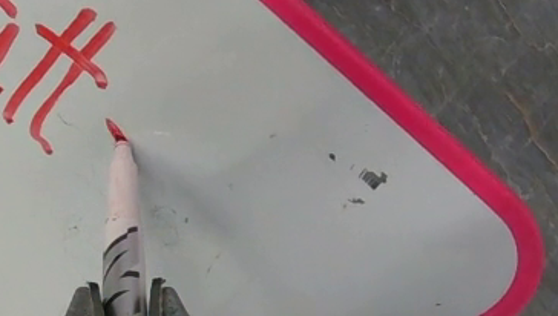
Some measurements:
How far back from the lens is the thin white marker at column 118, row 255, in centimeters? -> That's 14.4 centimeters.
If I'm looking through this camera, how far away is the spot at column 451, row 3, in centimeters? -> 42.5 centimeters or so.
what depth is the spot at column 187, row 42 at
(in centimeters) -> Around 16.7 centimeters.
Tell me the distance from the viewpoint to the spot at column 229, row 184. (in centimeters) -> That's 18.0 centimeters.
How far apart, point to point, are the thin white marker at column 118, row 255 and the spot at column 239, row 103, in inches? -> My estimate is 2.0 inches.
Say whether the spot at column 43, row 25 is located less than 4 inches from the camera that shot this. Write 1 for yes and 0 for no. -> 0
